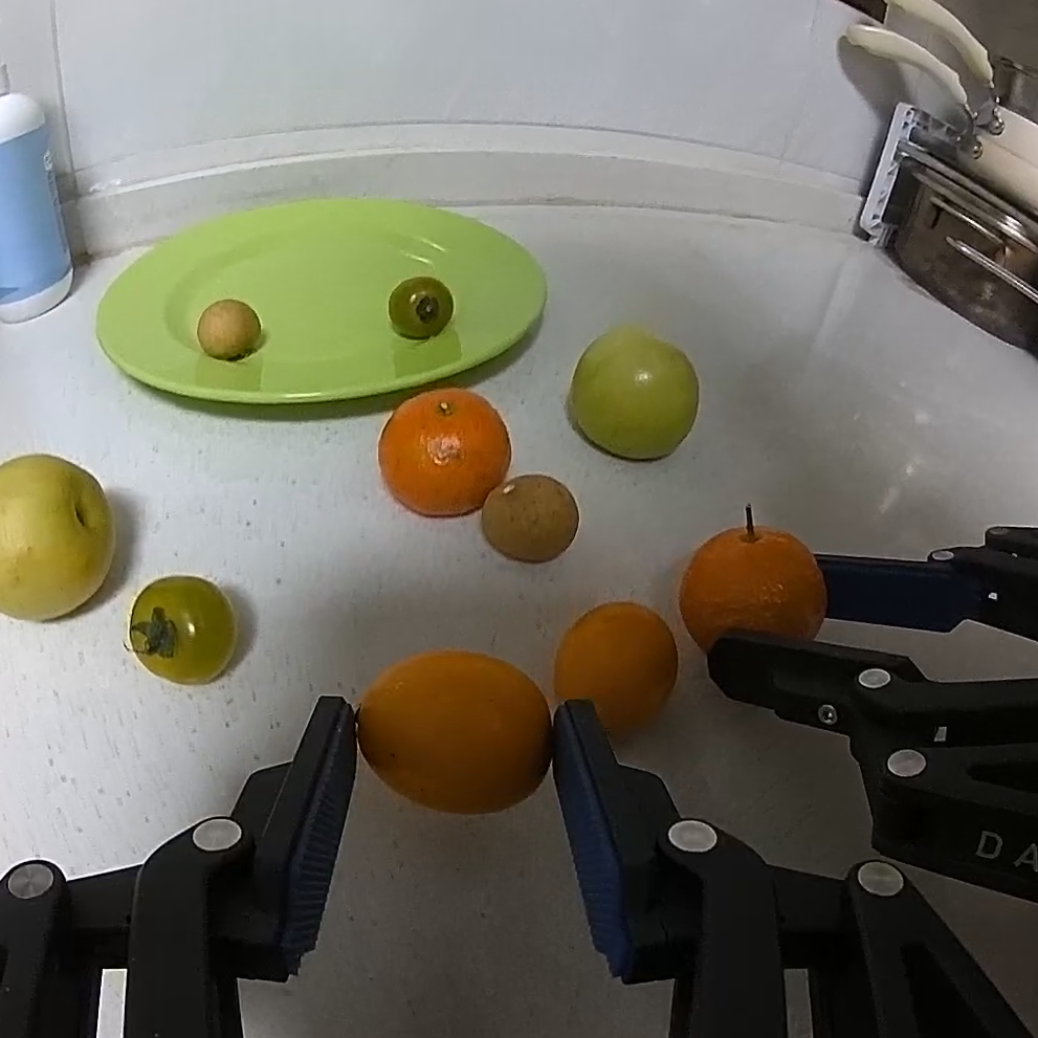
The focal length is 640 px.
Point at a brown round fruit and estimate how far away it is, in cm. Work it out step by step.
Pixel: (528, 516)
Edge pixels: (497, 552), (564, 485)
Apparent span = sqrt((564 - 497)^2 + (552 - 485)^2) = 95 px
True span: about 2.9 cm
Depth = focal length * true span / apparent span = 640 * 2.9 / 95 = 19.5 cm
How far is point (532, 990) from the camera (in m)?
0.12
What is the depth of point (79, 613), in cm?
17.5
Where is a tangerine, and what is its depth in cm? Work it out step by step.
Pixel: (443, 451)
Edge pixels: (380, 468), (509, 439)
Apparent span = sqrt((509 - 380)^2 + (468 - 439)^2) = 132 px
True span: about 4.1 cm
Depth = focal length * true span / apparent span = 640 * 4.1 / 132 = 19.9 cm
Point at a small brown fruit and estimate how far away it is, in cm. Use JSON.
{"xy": [228, 327], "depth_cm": 24.3}
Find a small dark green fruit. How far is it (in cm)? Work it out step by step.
Pixel: (421, 307)
Edge pixels: (388, 308), (454, 308)
Apparent span = 454 - 388 = 66 px
True span: about 2.8 cm
Depth = focal length * true span / apparent span = 640 * 2.8 / 66 = 27.2 cm
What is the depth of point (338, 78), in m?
0.33
